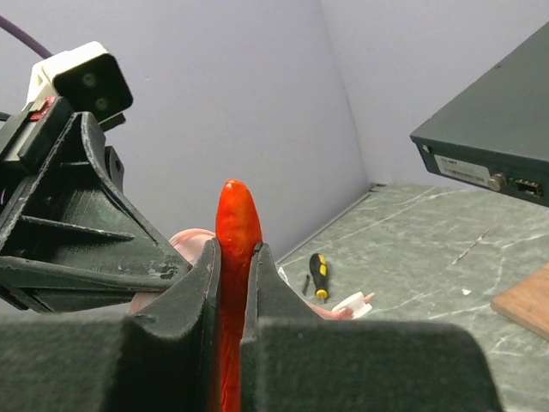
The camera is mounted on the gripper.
Input: Give me the range from the camera to point 113,97.
Output: 24.3 centimetres
Input: Which of these two is further from the camera: point 48,254, point 401,348?
Output: Point 48,254
Input: Which is closer: point 189,209, point 479,258?
Output: Point 479,258
Input: How far off is point 79,196 from whoever took this picture?
Output: 18.3 centimetres
Input: Camera-to-point 317,161 range?
Output: 85.7 centimetres
Input: dist point 479,258 to point 317,161?
Output: 39.8 centimetres
